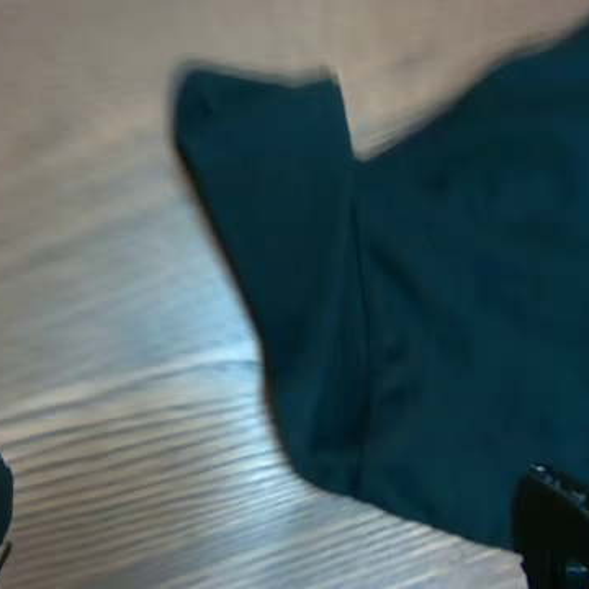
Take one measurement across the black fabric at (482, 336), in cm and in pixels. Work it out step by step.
Actual size ≈ 22.7 cm
Opposite edges: (482, 80), (482, 540)
Apparent size = 540 - 80 = 460 px
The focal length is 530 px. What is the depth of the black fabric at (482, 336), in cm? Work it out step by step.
Depth = focal length × actual size / apparent size = 530 × 22.7 / 460 = 26.2 cm
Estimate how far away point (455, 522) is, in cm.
22.4
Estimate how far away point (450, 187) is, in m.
0.263
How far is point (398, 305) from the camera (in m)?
0.244
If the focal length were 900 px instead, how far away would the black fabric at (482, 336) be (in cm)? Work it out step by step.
Depth = focal length × actual size / apparent size = 900 × 22.7 / 460 = 44.4 cm
